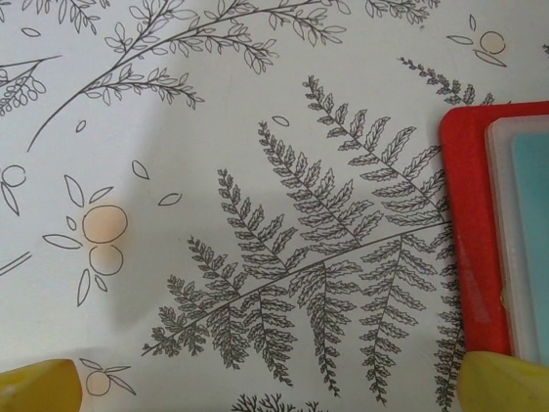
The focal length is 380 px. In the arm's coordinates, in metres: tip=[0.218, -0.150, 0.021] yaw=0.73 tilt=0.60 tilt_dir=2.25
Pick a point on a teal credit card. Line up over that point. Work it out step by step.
Teal credit card: pixel (541, 154)
Going straight down, the gripper lands at: (267, 367)
Offset right in the picture ≈ 0.073 m
Offset up in the picture ≈ 0.055 m
Picture right, in the arm's axes = (cos(yaw), sin(yaw)) = (cos(0.73), sin(0.73)) = (0.745, 0.667)
Picture up, in the arm's axes = (-sin(yaw), cos(yaw)) = (-0.667, 0.745)
Move = offset right · picture right + offset up · picture up = 0.073 · (0.745, 0.667) + 0.055 · (-0.667, 0.745) = (0.018, 0.090) m
Target = tip + move = (0.218, -0.150) + (0.018, 0.090) = (0.236, -0.060) m
Distance to move = √(0.018² + 0.090²) = 0.092 m
Lined up before the move (within 0.02 m)? 0.092 ≥ 0.02, so no
